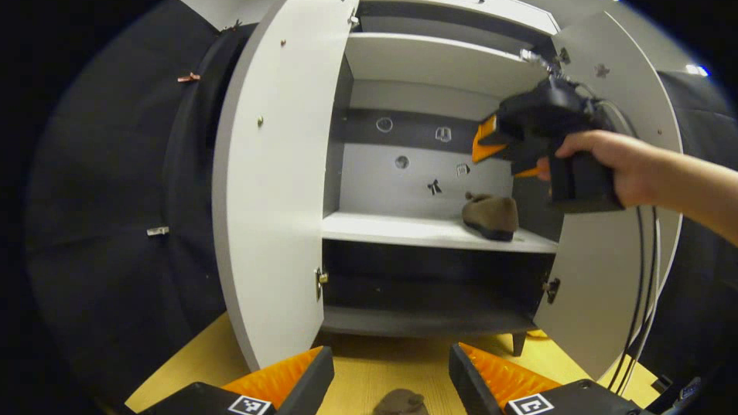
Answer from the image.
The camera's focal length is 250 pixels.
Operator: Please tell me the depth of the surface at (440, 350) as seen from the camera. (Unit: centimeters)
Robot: That's 48.0 cm.
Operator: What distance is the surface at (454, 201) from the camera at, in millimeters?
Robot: Around 670 mm.
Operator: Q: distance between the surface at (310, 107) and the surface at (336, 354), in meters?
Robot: Straight line: 0.558 m.
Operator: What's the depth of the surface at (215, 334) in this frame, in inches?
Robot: Around 18.5 in.
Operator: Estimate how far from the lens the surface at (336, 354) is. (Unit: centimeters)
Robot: Close to 47.2 cm.
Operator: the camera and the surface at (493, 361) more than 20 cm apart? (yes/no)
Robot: no
